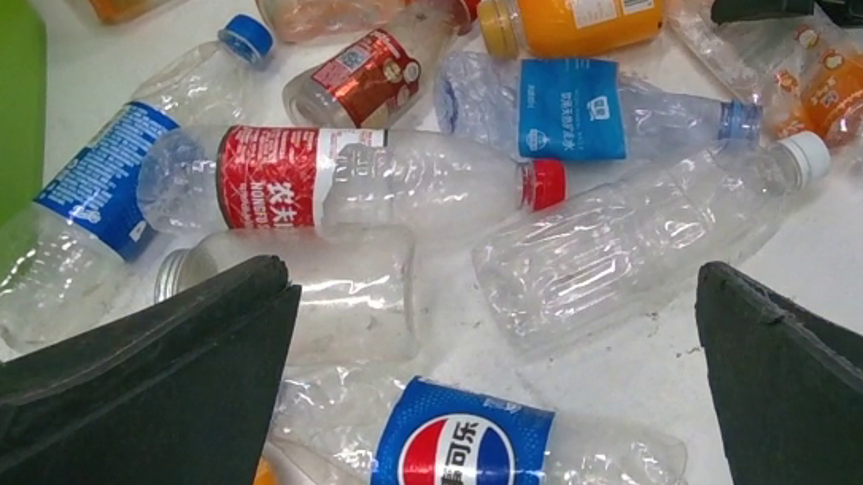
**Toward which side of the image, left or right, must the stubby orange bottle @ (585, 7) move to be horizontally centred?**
left

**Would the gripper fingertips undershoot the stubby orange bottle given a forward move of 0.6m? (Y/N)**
N

